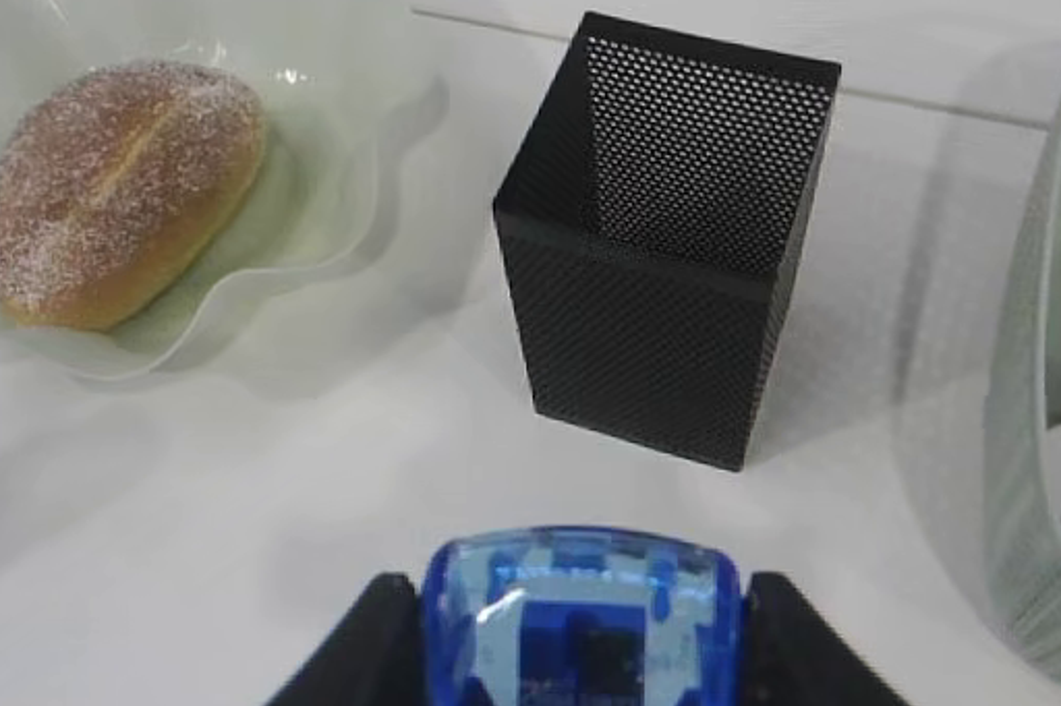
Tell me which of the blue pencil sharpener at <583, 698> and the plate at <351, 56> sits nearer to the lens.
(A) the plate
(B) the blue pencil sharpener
(B) the blue pencil sharpener
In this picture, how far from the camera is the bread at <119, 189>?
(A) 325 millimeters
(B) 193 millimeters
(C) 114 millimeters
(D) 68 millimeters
(A) 325 millimeters
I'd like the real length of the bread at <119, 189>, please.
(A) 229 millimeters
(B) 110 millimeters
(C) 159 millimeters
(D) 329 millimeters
(B) 110 millimeters
